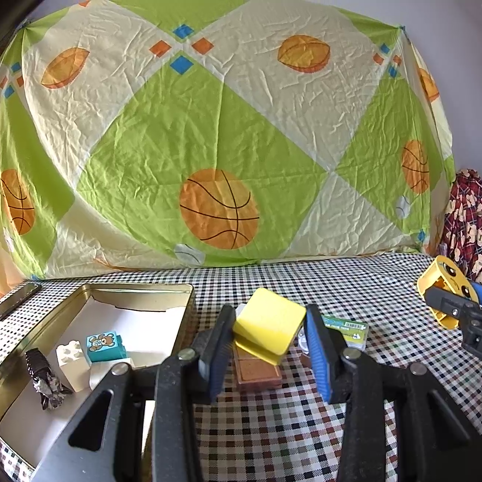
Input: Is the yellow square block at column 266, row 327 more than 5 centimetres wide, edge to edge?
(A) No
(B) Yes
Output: A
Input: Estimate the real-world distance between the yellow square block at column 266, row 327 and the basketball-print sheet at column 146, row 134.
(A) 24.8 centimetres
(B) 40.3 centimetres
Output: B
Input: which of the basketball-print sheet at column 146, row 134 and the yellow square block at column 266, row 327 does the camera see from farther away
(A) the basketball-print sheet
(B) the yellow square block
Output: A
